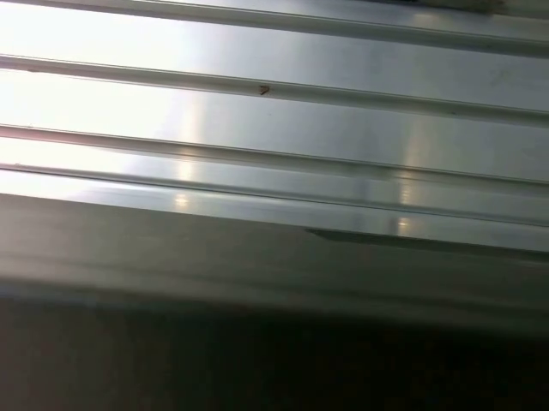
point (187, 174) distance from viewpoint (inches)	7.9
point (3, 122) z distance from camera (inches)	7.6
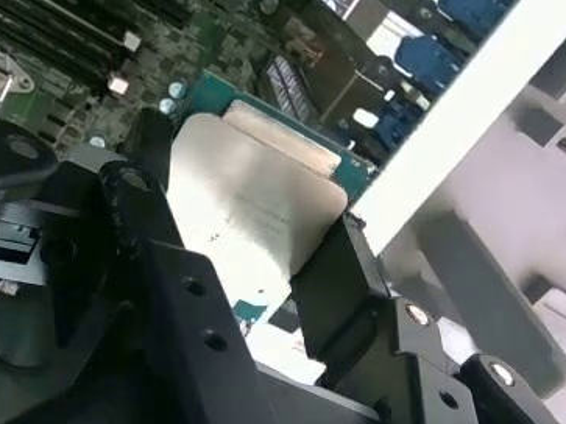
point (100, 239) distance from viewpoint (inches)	4.0
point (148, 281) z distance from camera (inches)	3.2
